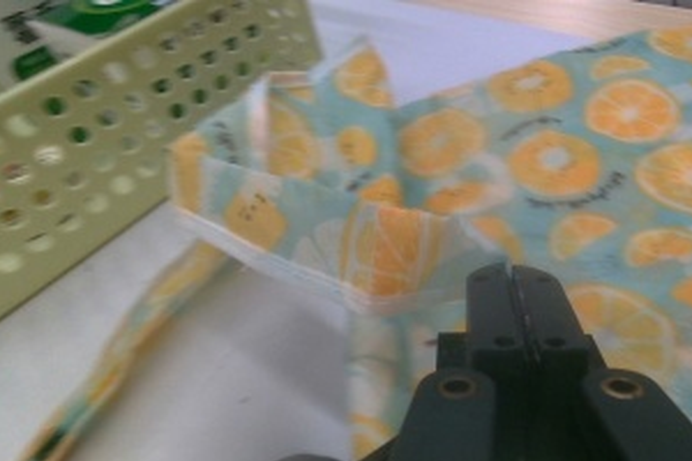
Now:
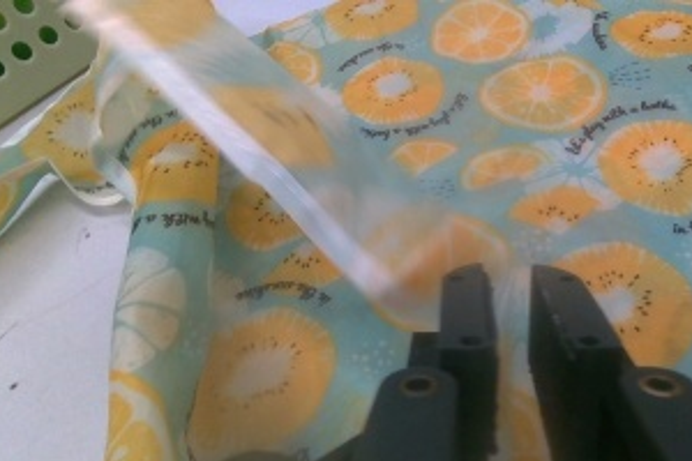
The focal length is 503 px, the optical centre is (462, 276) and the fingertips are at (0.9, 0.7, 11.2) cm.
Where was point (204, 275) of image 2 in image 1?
[405, 327]
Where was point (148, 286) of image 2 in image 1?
[371, 342]
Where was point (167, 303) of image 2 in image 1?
[391, 354]
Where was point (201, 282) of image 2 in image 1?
[404, 333]
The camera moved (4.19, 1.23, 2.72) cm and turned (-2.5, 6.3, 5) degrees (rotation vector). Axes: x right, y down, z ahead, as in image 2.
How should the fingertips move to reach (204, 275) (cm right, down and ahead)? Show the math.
In image 1: (405, 327)
Lens distortion: small
Corrected for the turn = (405, 327) rotated by (2.5, -6.3, -5) degrees = (352, 313)
Shift in x = 352 - 204 = 148 px
Pixels from centre = 352 - 462 = -110 px
Depth = (focal length * move right - pixels from centre * move ahead) / shift = (503 * 4.19 - (-110) * 2.72) / 148 = (2107.57 - (-299.2)) / 148 = 2406.77 / 148 = 16.3 cm
Right of the camera = (x - centre x) * depth / focal length = (204 - 462) * 16.3 / 503 = -8.4 cm
Down from the camera = (y - centre y) * depth / focal length = (275 - 276) * 16.3 / 503 = 0.0 cm
From the fingertips = (right, down, depth) - fingertips = (-8.4, 0.0, 16.3) - (0.9, 0.7, 11.2) = (-9.3, -0.7, 5.1) cm
Between the fingers? no
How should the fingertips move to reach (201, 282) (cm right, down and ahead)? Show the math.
In image 1: (404, 333)
Lens distortion: small
Corrected for the turn = (404, 333) rotated by (2.5, -6.3, -5) degrees = (352, 319)
Shift in x = 352 - 201 = 151 px
Pixels from centre = 352 - 462 = -110 px
Depth = (focal length * move right - pixels from centre * move ahead) / shift = (503 * 4.19 - (-110) * 2.72) / 151 = (2107.57 - (-299.2)) / 151 = 2406.77 / 151 = 15.9 cm
Right of the camera = (x - centre x) * depth / focal length = (201 - 462) * 15.9 / 503 = -8.3 cm
Down from the camera = (y - centre y) * depth / focal length = (282 - 276) * 15.9 / 503 = 0.2 cm
From the fingertips = (right, down, depth) - fingertips = (-8.3, 0.2, 15.9) - (0.9, 0.7, 11.2) = (-9.2, -0.5, 4.7) cm
Between the fingers? no
